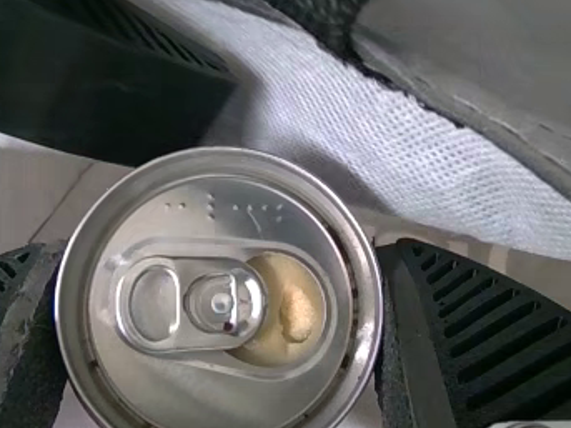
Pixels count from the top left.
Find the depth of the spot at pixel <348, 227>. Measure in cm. 10.8
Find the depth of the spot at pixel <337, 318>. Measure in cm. 10.5
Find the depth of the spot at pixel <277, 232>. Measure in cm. 10.7
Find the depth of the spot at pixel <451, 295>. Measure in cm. 10.1
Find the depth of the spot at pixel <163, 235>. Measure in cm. 10.8
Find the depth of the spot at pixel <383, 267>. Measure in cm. 11.1
